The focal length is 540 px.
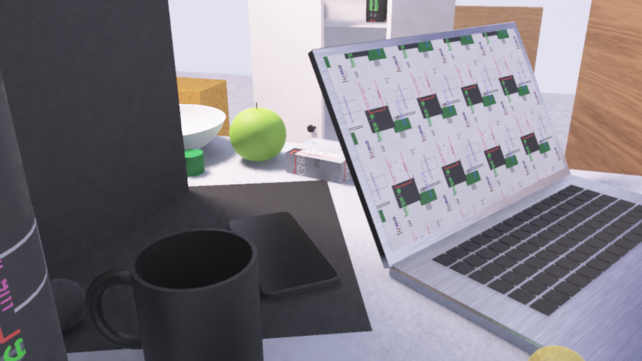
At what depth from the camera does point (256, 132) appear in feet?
2.36

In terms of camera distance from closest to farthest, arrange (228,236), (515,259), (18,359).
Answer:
(18,359)
(228,236)
(515,259)

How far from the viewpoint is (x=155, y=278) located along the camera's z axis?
14.56 inches

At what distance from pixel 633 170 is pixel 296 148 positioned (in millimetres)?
976

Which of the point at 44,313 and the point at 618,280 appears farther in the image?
the point at 618,280

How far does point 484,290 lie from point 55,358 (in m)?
0.32

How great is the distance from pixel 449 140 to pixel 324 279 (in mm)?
207

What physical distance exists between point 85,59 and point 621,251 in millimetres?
526

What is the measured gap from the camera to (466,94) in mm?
596

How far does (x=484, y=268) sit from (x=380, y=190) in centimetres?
11.3

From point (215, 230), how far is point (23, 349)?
0.15 m

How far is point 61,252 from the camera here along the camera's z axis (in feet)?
1.67

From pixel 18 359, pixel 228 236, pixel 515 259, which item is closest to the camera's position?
pixel 18 359

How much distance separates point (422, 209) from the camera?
517 mm

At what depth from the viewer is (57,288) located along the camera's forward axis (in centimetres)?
40.1

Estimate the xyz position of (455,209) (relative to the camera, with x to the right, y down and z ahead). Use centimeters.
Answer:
(13.6, 2.9, 54.3)

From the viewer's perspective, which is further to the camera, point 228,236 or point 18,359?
point 228,236

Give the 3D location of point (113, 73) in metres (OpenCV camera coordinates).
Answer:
(-0.204, -0.105, 0.530)

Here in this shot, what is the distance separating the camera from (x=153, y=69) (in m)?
0.58

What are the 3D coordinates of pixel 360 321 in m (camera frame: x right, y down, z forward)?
(0.031, 0.111, 0.424)

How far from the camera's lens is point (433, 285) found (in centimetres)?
44.9

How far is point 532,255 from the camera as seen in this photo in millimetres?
494

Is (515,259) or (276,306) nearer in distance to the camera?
(276,306)
